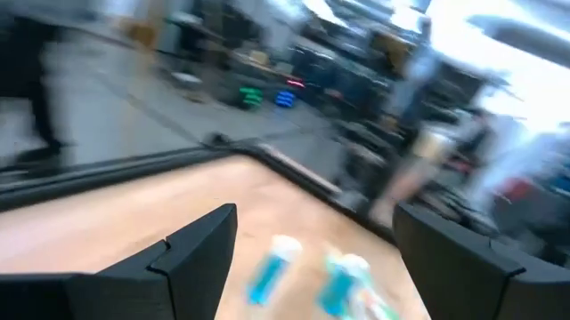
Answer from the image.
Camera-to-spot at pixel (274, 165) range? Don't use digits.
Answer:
seven hundred ninety-nine millimetres
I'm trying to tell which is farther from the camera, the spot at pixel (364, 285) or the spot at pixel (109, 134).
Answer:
the spot at pixel (109, 134)
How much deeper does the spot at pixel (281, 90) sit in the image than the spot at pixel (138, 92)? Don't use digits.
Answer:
one thousand seven hundred ninety-three millimetres
